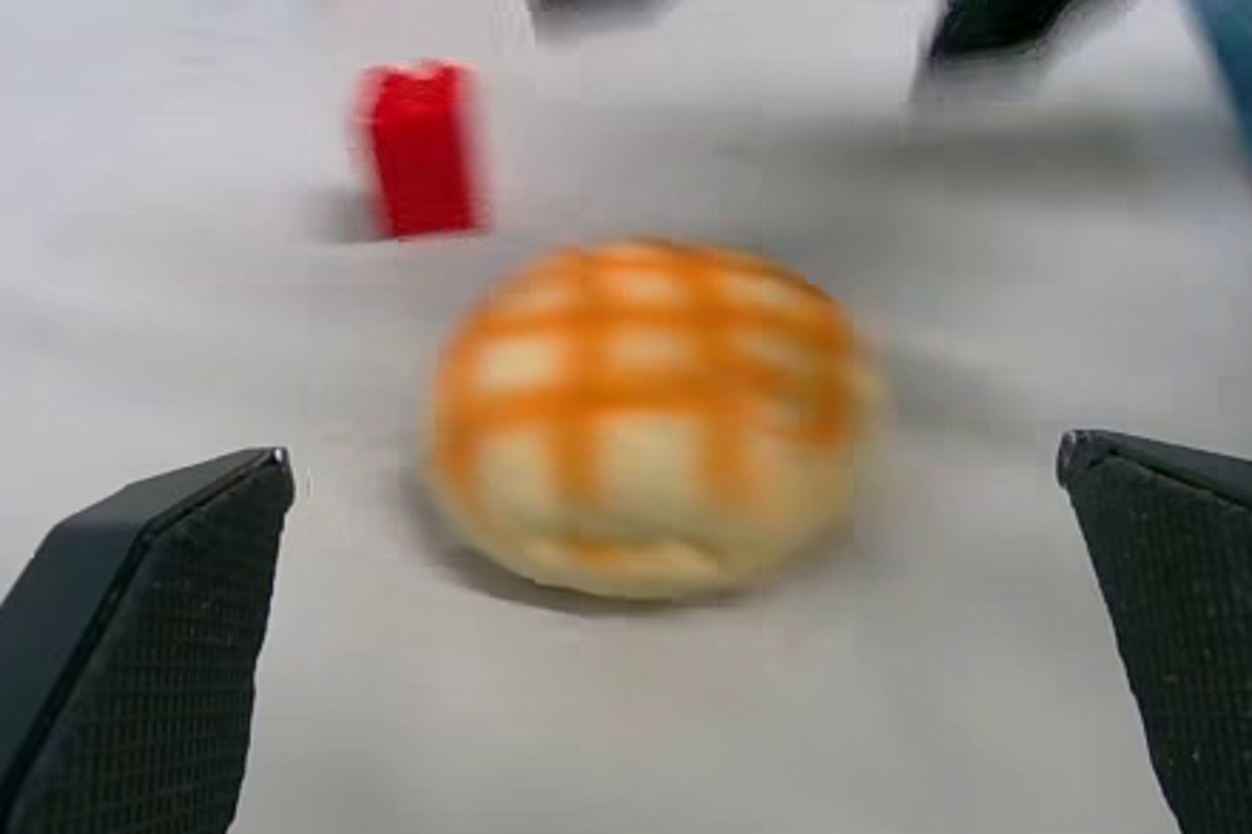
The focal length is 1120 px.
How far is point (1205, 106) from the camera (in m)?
0.36
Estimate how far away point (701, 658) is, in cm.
20.1
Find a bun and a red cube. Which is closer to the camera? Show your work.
Bun: at (647, 417), depth ≈ 19.8 cm
Red cube: at (419, 146), depth ≈ 30.1 cm
Compare the depths: 19.8 < 30.1
Closer: bun
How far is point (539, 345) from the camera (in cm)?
21.3
